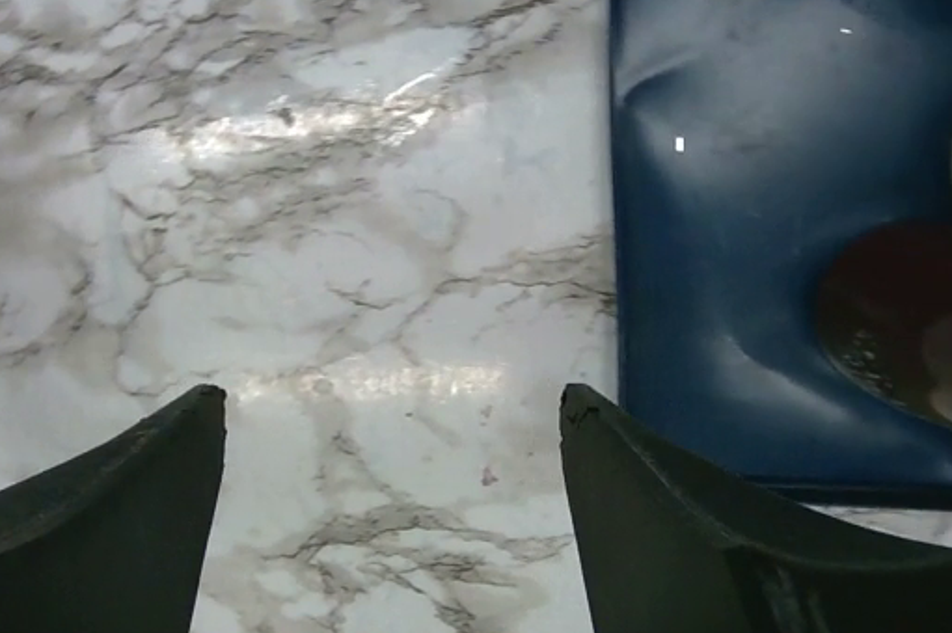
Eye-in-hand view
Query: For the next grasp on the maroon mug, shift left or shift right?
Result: Easy: right.
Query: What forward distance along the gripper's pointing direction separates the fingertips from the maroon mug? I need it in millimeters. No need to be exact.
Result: 64 mm forward.
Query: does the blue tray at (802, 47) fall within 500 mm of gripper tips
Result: yes
